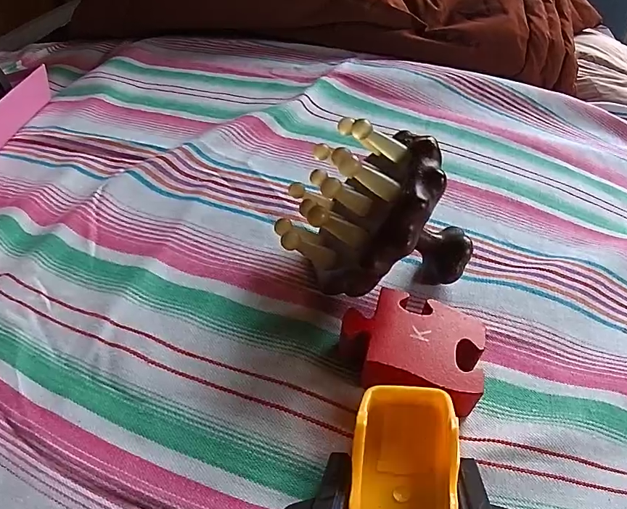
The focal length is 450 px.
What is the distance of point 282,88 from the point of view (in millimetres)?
282

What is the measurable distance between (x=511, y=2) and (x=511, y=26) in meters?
0.04

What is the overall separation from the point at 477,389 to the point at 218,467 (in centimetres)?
7.7

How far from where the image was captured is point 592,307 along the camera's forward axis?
161 mm

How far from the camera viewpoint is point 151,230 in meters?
0.18

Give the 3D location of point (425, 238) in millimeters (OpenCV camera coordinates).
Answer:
(40, -6, 159)

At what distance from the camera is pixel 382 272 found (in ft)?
0.44

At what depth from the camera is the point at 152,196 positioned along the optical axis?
0.19m

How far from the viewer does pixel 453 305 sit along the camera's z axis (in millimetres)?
159

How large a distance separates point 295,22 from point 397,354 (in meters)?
0.31

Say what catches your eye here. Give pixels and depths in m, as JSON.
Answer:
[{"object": "striped bedspread", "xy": [113, 354], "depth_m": 0.134}, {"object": "brown quilt", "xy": [367, 6], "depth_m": 0.328}, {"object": "red puzzle block", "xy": [425, 347], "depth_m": 0.126}, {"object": "brown pegged massager", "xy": [389, 217], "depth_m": 0.127}]

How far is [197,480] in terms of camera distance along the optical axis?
0.11 meters

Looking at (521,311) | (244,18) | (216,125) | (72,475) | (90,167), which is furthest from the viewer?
(244,18)

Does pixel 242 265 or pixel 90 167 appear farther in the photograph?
pixel 90 167

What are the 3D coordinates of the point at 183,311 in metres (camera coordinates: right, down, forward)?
(-0.045, 0.018, 0.149)

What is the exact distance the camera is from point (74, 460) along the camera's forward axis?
0.348 ft

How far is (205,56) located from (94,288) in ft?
0.80

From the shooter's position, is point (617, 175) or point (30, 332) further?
point (617, 175)
